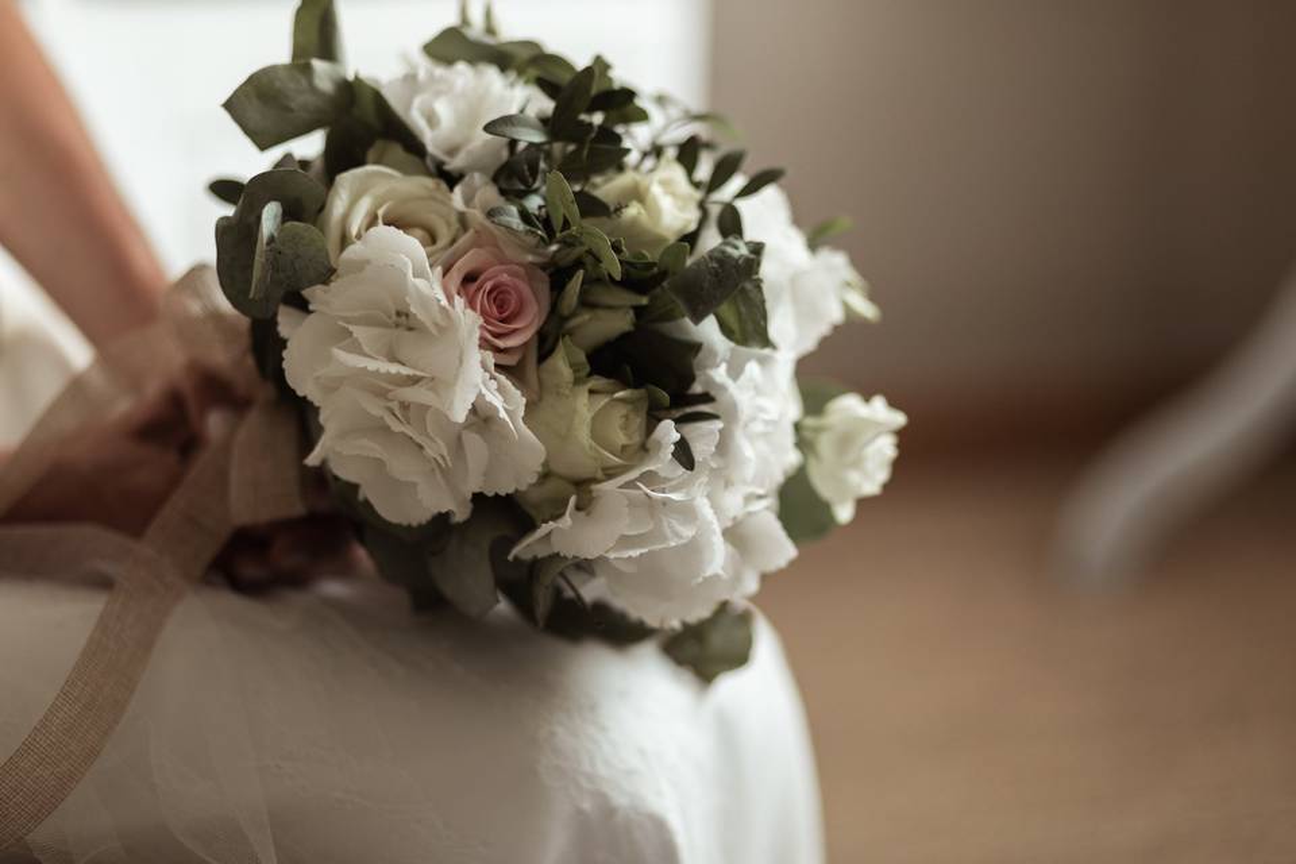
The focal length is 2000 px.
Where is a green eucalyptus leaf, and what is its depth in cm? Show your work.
Pixel: (261, 242)
Edges: (243, 313), (294, 169)
Apparent size = √((294 − 243)² + (313 − 169)²) = 153 px
Actual size ≈ 5.8 cm
Depth = focal length × actual size / apparent size = 2000 × 5.8 / 153 = 75.8 cm
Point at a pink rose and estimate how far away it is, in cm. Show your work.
Pixel: (501, 299)
Edges: (470, 249), (528, 342)
Apparent size = √((528 − 470)² + (342 − 249)²) = 110 px
Actual size ≈ 4.1 cm
Depth = focal length × actual size / apparent size = 2000 × 4.1 / 110 = 74.5 cm
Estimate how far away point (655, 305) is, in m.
0.775
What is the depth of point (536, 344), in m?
0.765
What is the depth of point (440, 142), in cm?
79.5
